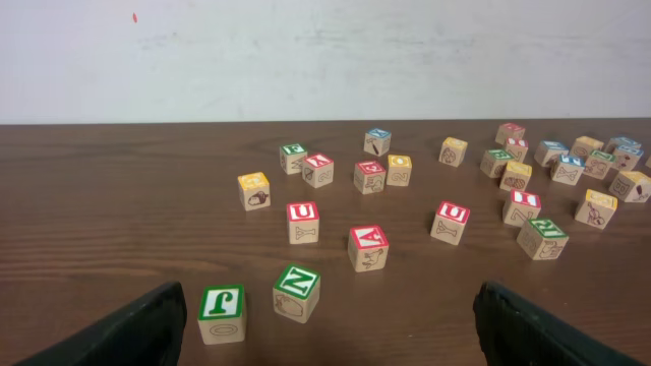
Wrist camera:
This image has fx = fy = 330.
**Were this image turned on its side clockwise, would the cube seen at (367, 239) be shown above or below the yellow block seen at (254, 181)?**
Below.

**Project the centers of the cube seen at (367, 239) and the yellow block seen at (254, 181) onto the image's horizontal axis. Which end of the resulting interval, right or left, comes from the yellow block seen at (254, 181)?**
Left.

